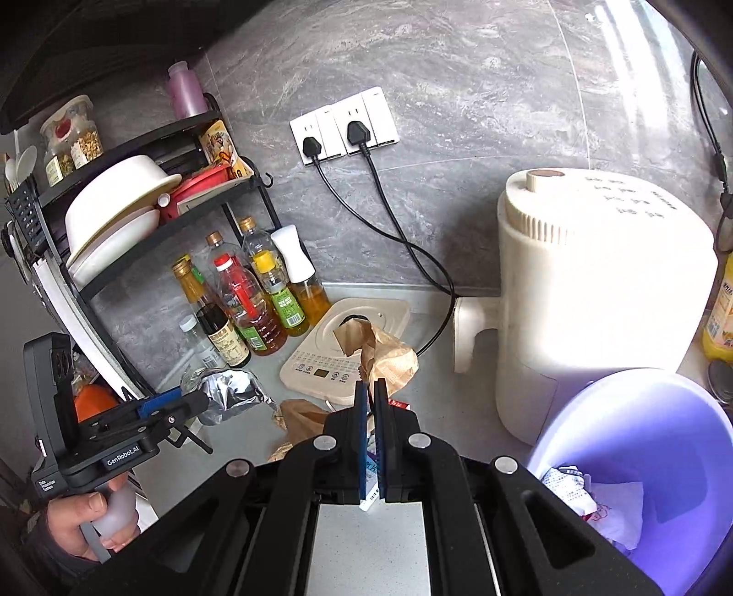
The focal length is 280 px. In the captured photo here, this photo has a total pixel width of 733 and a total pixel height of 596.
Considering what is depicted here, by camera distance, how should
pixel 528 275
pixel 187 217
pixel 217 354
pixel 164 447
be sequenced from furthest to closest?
pixel 217 354
pixel 164 447
pixel 187 217
pixel 528 275

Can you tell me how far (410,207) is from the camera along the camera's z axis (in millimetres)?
409

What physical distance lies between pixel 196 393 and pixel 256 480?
0.167 m

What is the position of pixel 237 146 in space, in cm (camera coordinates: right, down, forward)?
(-26.7, -34.7, 46.3)

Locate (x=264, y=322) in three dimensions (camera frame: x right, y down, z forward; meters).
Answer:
(-0.199, 0.015, 0.524)

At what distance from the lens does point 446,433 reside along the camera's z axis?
316mm

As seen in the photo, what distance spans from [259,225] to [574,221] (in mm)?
589

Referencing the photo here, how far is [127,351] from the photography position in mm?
418

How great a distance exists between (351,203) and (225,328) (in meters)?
0.333

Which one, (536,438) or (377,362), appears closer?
(377,362)

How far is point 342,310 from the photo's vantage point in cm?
55.1

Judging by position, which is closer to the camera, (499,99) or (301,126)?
(499,99)

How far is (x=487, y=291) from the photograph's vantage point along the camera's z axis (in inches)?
17.09

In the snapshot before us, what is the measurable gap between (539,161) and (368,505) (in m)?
0.467

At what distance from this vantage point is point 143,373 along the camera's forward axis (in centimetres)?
45.0

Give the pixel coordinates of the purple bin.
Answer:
(642, 412)

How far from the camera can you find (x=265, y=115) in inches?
15.50

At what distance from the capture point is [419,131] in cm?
32.2
